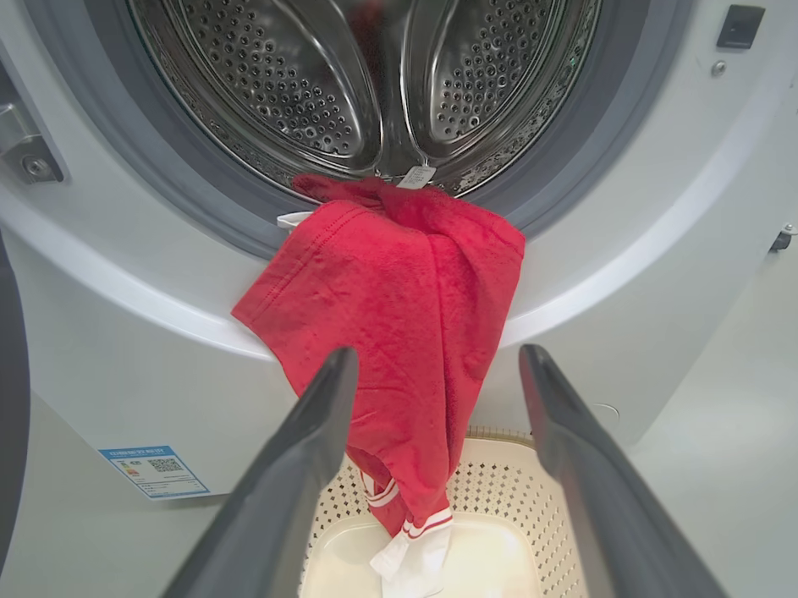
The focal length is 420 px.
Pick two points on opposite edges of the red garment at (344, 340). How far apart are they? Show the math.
Actual size ≈ 16.5 cm
Edge pixels: (235, 306), (481, 383)
Size in pixels = √((481 − 235)² + (383 − 306)²) = 258 px
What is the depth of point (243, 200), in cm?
24.1
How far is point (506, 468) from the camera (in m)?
0.306
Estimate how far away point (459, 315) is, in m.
0.235
